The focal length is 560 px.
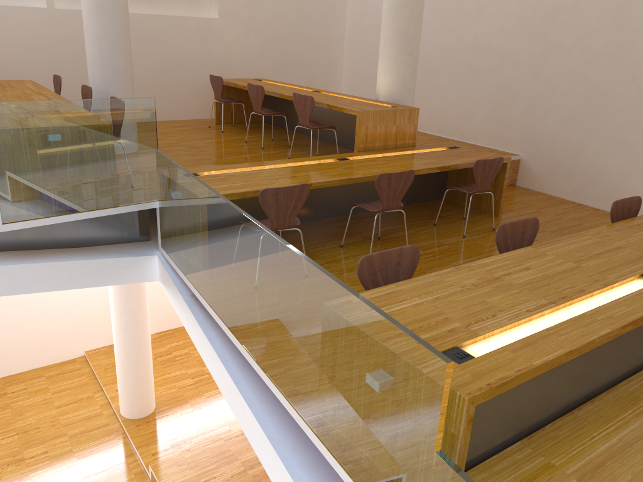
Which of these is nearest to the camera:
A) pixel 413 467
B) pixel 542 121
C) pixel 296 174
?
pixel 413 467

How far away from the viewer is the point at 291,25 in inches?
333

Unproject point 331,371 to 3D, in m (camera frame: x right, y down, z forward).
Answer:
(0.04, 0.52, 2.22)

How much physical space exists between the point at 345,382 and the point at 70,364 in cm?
704

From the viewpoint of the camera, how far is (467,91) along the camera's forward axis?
722cm

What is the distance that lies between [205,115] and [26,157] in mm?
4736

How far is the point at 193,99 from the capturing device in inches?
313

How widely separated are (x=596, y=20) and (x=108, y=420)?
283 inches

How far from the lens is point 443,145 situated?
5.80 meters

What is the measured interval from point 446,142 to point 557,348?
5.53 metres

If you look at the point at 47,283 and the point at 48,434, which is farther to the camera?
the point at 48,434

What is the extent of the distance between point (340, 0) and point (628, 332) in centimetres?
779

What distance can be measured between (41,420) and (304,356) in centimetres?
583

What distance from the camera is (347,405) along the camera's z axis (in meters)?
2.15

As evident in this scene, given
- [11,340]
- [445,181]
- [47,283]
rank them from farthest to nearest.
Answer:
[11,340] > [445,181] > [47,283]

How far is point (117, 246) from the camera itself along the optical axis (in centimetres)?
438

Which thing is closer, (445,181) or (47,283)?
(47,283)

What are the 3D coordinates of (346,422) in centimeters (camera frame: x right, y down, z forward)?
(10, 71, 218)

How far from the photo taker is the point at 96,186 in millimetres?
3935

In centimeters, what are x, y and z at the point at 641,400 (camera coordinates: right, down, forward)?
(132, 66, 229)

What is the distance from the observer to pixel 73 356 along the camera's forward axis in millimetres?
8148

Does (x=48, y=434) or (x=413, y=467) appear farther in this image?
(x=48, y=434)

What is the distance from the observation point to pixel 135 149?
159 inches
